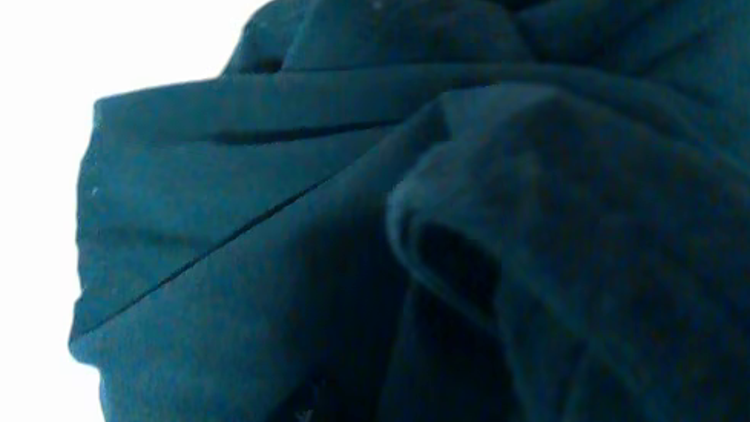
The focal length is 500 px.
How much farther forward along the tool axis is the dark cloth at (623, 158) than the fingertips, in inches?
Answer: 0.4 inches.
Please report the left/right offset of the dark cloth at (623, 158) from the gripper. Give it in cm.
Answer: Right: 3.8 centimeters.
